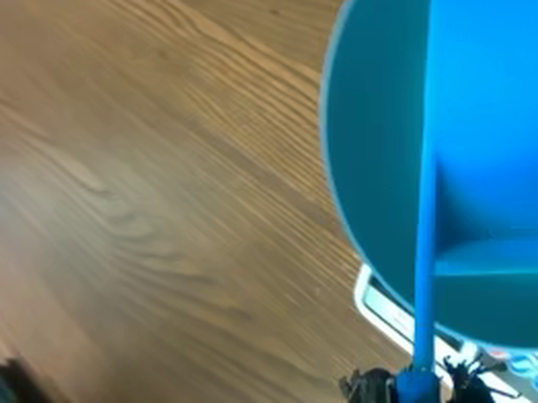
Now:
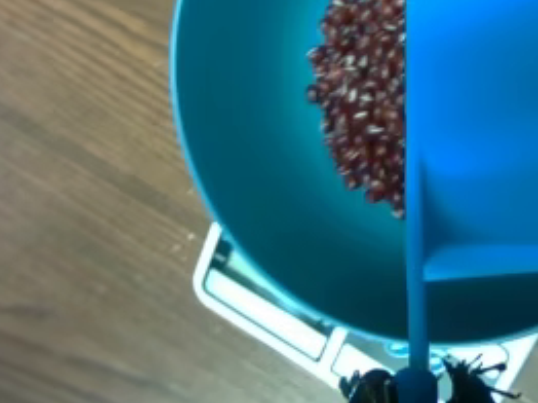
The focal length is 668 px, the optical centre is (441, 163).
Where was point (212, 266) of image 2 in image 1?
[370, 283]
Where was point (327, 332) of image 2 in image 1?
[459, 347]
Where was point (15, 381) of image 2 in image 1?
[227, 369]
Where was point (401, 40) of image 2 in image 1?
hidden
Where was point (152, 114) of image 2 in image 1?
hidden
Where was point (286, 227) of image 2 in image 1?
[409, 244]
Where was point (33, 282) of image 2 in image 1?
[243, 289]
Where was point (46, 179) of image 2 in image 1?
[256, 206]
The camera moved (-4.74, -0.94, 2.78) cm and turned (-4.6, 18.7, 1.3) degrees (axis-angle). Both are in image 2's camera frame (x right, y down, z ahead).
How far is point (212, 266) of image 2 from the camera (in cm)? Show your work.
In image 1: (370, 283)
Lens distortion: small
Without the rotation = (370, 283) rotated by (4.6, -18.7, -1.3) degrees = (138, 241)
Shift in x = 138 − 212 = -74 px
Pixels from centre = 138 − 441 = -303 px
Depth = (focal length × move right − pixels from centre × move ahead) / shift = (668 × (-4.74) − (-303) × 2.78) / (-74) = (-3166.32 − (-842.34)) / (-74) = -2323.98 / (-74) = 31.4 cm
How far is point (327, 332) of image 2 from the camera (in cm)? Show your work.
In image 1: (459, 347)
Lens distortion: small
Without the rotation = (459, 347) rotated by (4.6, -18.7, -1.3) degrees = (240, 299)
Shift in x = 240 − 327 = -87 px
Pixels from centre = 240 − 441 = -201 px
Depth = (focal length × move right − pixels from centre × move ahead) / shift = (668 × (-4.74) − (-201) × 2.78) / (-87) = (-3166.32 − (-558.78)) / (-87) = -2607.54 / (-87) = 30.0 cm
